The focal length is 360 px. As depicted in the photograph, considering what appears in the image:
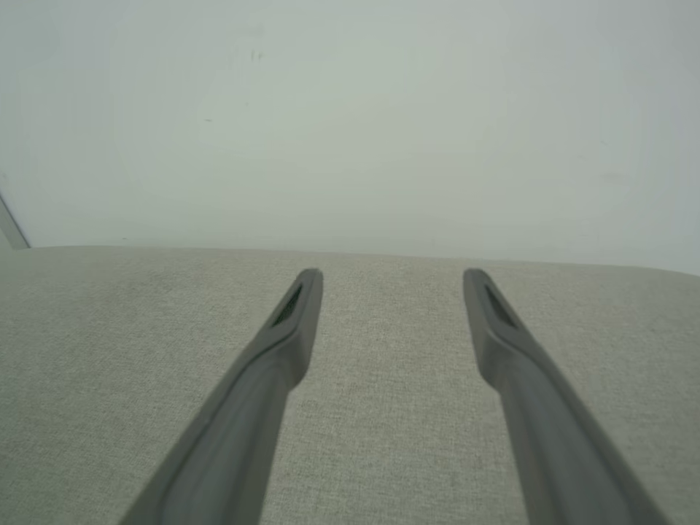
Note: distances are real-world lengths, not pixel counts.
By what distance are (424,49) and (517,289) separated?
35.7cm

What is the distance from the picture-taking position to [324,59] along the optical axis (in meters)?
0.526

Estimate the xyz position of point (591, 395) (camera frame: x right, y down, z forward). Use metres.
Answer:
(0.180, 0.100, 0.246)

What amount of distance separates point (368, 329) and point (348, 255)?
0.181m

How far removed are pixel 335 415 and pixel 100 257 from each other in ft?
1.564

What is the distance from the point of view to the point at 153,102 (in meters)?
0.624

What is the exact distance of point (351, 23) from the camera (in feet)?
1.625

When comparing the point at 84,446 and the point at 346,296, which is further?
the point at 346,296

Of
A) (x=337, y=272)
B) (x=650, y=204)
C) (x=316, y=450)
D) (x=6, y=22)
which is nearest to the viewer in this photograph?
(x=316, y=450)

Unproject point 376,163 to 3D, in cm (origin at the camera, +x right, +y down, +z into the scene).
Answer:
(4.4, -16.2, 57.9)

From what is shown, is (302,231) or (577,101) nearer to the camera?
(577,101)

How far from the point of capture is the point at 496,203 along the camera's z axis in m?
0.561

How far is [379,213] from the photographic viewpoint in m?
0.619

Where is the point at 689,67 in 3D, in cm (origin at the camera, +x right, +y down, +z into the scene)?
(45.5, -26.4, 41.4)

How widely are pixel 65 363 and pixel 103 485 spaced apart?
0.480 ft

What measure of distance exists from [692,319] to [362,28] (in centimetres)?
53.6

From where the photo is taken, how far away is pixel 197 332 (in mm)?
354

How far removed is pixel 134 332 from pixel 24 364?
0.092 m

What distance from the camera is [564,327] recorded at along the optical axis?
0.314m

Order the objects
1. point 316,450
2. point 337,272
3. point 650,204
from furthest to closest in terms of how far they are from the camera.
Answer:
point 650,204, point 337,272, point 316,450

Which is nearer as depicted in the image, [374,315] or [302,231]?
[374,315]

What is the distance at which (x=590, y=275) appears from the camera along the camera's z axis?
399mm

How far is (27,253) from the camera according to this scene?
24.35 inches
